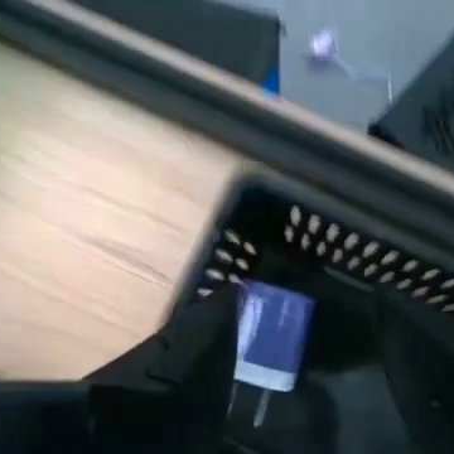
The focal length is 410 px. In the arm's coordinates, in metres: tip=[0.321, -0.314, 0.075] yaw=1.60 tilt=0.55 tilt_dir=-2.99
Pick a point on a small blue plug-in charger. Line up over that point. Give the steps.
Small blue plug-in charger: pixel (273, 334)
Going straight down, the gripper lands at: (303, 301)
Gap right in the picture ≈ -0.010 m
Gap up in the picture ≈ -0.011 m
Picture right, in the arm's axes = (cos(yaw), sin(yaw)) = (cos(1.60), sin(1.60)) = (-0.029, 1.000)
Picture up, in the arm's axes = (-sin(yaw), cos(yaw)) = (-1.000, -0.029)
Move = gap right × picture right + gap up × picture up = -0.010 × (-0.029, 1.000) + (-0.011) × (-1.000, -0.029) = (0.011, -0.010) m
Target = tip + move = (0.321, -0.314) + (0.011, -0.010) = (0.332, -0.324) m
Length of the move = √(0.011² + (-0.010)²) = 0.015 m
Lined up already (within 0.02 m)? 0.015 < 0.02, so yes
